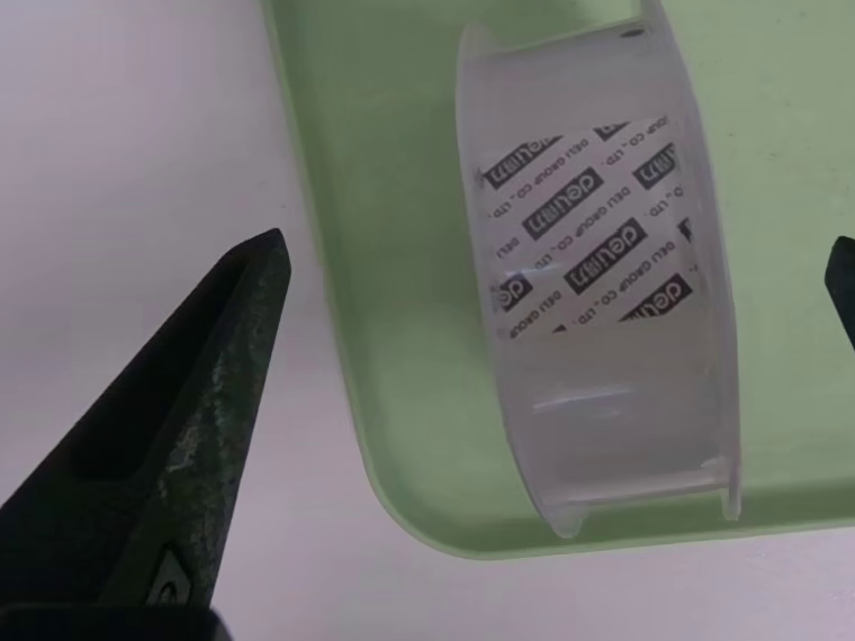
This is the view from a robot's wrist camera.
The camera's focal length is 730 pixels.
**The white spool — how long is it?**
about 8.3 centimetres

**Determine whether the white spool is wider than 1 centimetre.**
yes

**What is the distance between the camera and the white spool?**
about 10.8 centimetres

